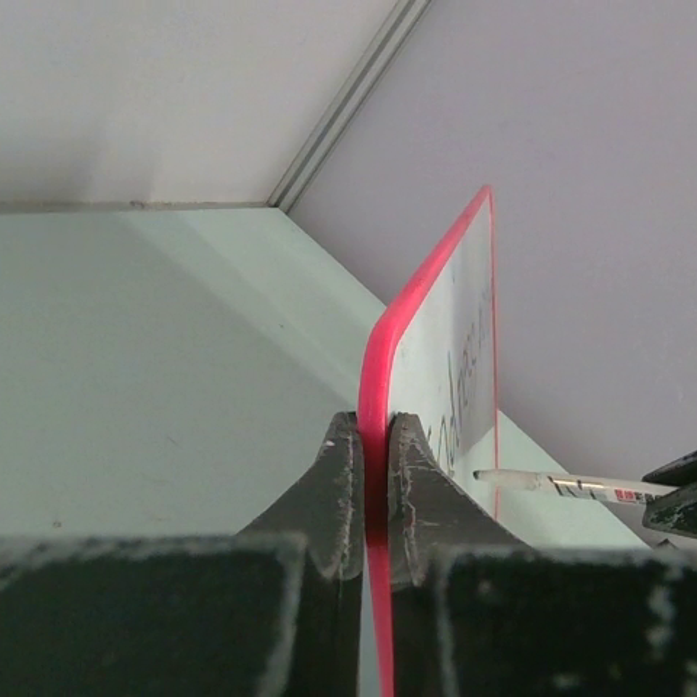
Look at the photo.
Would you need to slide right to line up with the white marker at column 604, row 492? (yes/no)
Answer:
Yes.
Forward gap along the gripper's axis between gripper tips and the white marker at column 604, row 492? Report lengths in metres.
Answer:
0.050 metres.
